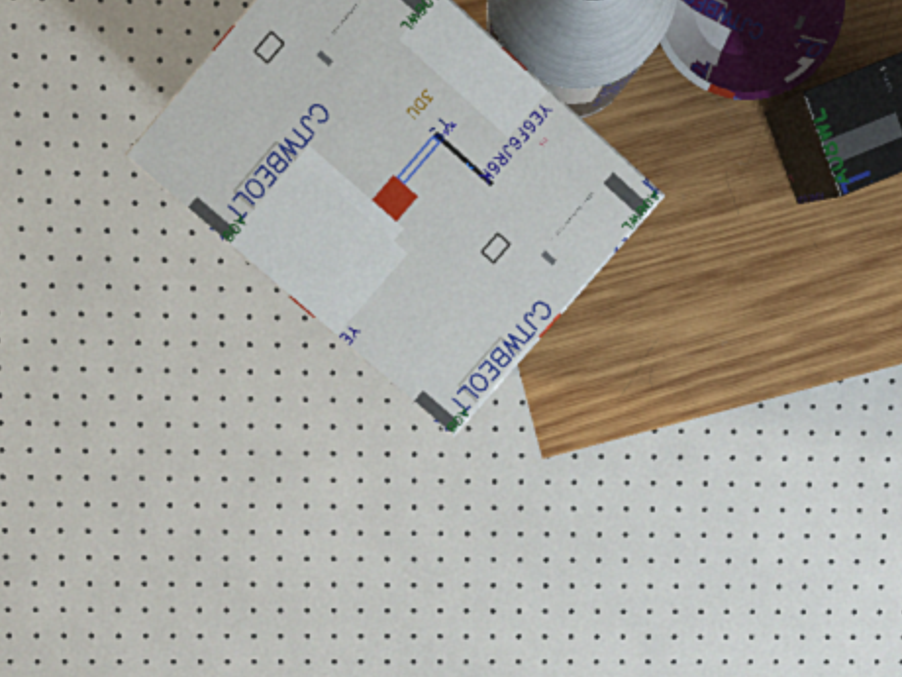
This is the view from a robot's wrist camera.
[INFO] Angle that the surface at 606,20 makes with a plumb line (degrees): 29 deg
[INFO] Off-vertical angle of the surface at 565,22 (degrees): 29 deg
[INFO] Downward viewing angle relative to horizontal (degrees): 86 deg
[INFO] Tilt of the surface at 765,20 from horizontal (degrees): 0 deg
